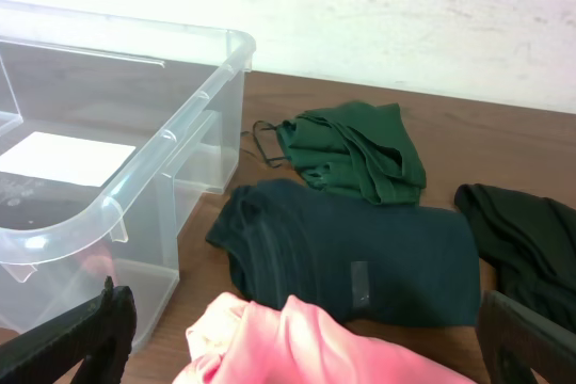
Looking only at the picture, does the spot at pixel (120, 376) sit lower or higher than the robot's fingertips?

lower

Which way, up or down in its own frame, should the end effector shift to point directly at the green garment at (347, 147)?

down

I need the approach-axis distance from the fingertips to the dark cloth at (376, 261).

14.4 centimetres

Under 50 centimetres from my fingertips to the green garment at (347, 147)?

yes

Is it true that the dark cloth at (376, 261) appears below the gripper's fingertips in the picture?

no

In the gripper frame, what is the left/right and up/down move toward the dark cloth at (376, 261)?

right 5.2 centimetres, then down 8.6 centimetres

